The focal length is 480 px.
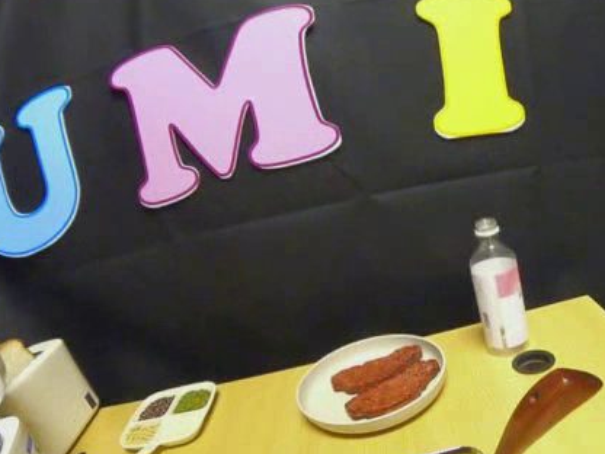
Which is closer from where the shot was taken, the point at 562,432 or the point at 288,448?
the point at 562,432

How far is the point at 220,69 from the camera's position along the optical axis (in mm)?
762

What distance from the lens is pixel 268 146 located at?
780mm

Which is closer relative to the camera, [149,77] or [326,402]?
[326,402]

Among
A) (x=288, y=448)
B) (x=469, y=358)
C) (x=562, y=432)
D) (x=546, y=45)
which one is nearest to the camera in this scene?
(x=562, y=432)

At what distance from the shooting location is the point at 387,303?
0.811 meters

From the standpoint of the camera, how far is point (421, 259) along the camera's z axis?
79.4 centimetres

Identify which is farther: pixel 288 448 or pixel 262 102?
pixel 262 102

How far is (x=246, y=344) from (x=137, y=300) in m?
0.232

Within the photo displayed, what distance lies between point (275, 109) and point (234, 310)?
39.6 cm

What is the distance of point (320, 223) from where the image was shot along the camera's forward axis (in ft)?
2.612

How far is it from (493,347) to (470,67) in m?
0.533

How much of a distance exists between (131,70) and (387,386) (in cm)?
73.2

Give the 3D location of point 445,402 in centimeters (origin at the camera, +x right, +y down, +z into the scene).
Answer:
(15.9, 23.2, 48.8)

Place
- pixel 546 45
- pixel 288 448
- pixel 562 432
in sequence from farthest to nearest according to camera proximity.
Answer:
pixel 546 45
pixel 288 448
pixel 562 432

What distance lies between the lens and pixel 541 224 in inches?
30.24

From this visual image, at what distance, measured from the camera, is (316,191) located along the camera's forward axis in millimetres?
788

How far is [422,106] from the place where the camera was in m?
0.752

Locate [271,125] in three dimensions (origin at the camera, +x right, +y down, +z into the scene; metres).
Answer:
(-0.061, -0.191, 0.774)

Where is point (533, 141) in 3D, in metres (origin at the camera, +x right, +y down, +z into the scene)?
(0.393, -0.185, 0.746)

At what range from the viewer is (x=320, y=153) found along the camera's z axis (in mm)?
776

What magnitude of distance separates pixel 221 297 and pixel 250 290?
0.057 metres

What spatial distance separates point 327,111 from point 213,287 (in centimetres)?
39.1
